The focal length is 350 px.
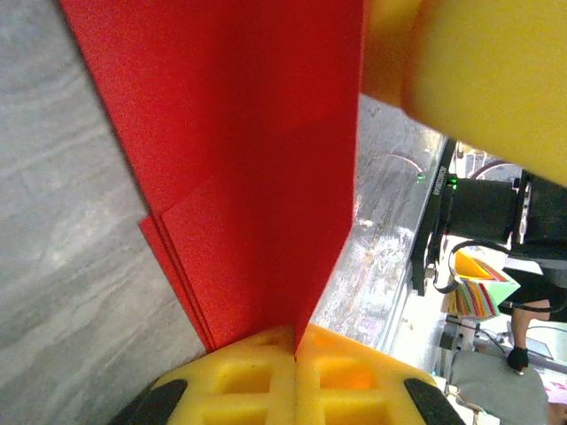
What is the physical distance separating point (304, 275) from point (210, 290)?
0.024 meters

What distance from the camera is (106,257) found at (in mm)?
53

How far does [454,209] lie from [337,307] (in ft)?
0.798

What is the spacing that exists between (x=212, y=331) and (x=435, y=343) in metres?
0.688

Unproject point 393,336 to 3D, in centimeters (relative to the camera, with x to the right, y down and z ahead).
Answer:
(8.5, 9.9, 27.7)

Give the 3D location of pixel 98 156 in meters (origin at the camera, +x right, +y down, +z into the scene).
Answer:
(-0.027, -0.008, 0.050)

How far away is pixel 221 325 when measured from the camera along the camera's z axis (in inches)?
3.06

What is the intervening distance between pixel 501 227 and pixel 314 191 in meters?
0.311

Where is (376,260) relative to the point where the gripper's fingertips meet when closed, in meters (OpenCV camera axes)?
(0.049, -0.008, 0.102)

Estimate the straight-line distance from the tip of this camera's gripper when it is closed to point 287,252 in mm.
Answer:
27

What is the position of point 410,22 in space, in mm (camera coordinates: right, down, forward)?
(16, -25, 45)

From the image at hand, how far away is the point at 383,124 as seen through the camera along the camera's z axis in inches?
6.59

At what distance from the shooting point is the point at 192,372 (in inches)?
2.60

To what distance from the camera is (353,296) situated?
0.167m

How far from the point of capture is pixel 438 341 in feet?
2.256

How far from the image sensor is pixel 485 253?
705 millimetres

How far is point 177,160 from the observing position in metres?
0.062

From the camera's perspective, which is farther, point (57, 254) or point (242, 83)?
point (242, 83)

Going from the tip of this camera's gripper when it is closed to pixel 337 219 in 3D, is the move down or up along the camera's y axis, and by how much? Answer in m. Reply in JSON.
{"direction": "up", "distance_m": 0.034}

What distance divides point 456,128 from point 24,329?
5.9 cm

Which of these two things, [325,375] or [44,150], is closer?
[44,150]

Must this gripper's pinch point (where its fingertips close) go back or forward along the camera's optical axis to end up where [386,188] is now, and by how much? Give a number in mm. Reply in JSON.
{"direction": "forward", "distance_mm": 99}

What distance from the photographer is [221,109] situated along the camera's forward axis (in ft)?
0.223

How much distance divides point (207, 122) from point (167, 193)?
0.016 meters
